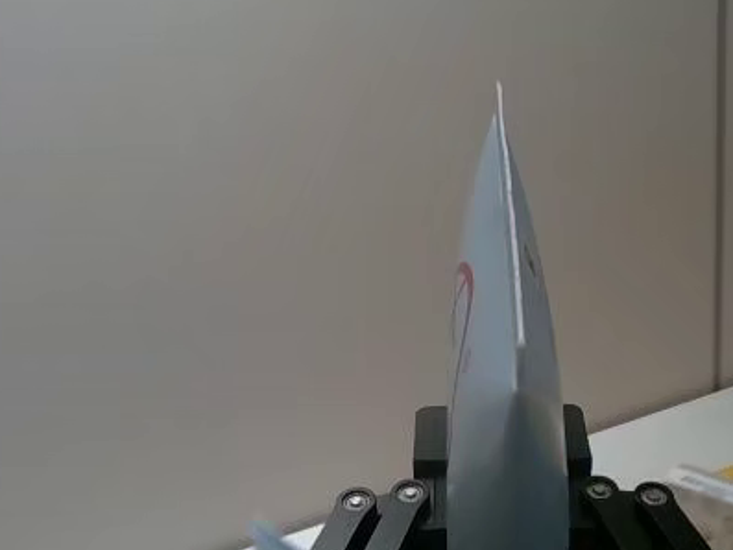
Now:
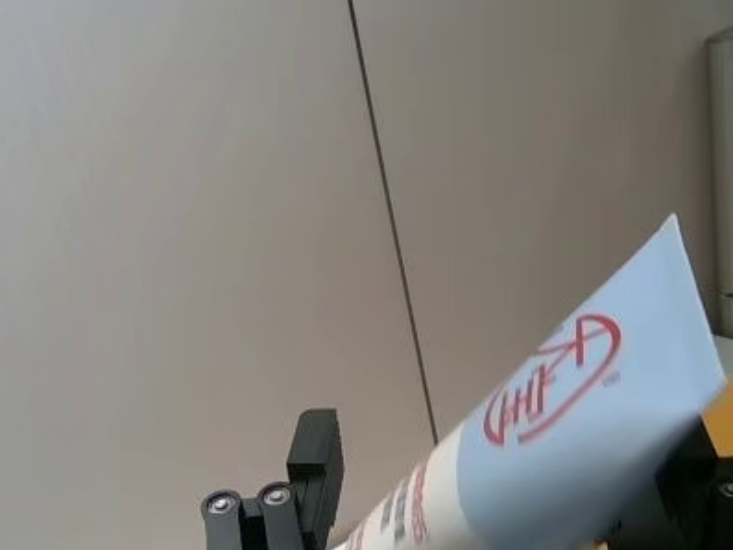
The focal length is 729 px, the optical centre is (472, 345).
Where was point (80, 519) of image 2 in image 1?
[417, 349]
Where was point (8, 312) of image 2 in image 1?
[396, 155]
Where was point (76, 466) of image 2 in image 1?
[422, 301]
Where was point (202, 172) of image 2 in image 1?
[563, 46]
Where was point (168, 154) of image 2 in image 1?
[540, 25]
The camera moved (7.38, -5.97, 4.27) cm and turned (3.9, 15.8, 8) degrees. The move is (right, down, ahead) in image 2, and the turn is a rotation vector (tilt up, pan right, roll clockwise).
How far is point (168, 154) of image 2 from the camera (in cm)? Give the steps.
In image 1: (540, 25)
Lens distortion: small
Without the rotation = (540, 25) rotated by (-3.9, -15.8, -8) degrees = (297, 85)
Disparity in x = 297 - 168 = 129 px
Pixels from centre = 297 - 472 = -175 px
Depth = (focal length * move right - pixels from centre * move ahead) / disparity = (729 * 7.38 - (-175) * 4.27) / 129 = (5380.02 - (-747.25)) / 129 = 6127.27 / 129 = 47.5 cm
